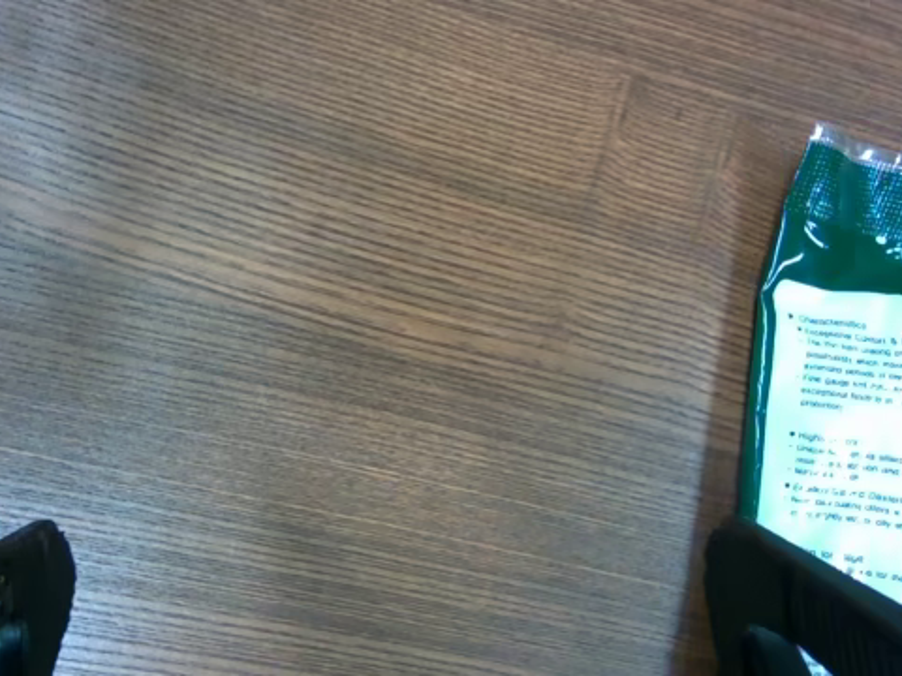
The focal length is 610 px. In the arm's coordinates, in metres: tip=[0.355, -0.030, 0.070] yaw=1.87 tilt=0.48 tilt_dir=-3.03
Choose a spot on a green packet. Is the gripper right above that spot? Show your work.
Green packet: at (867, 453)
Where the gripper would land: (358, 459)
Error right in the picture: about 0.149 m
Error up in the picture: about 0.003 m
Picture right, in the arm's axes = (cos(yaw), sin(yaw)) = (cos(1.87), sin(1.87)) = (-0.295, 0.956)
Picture up, in the arm's axes = (-sin(yaw), cos(yaw)) = (-0.956, -0.295)
Move = error right * picture right + error up * picture up = 0.149 * (-0.295, 0.956) + 0.003 * (-0.956, -0.295) = (-0.047, 0.142) m
New position = tip + move = (0.355, -0.030) + (-0.047, 0.142) = (0.308, 0.112) m
Distance to move = sqrt((-0.047)^2 + 0.142^2) = 0.150 m
Lined up (within 0.02 m)? 0.150 >= 0.02, so no
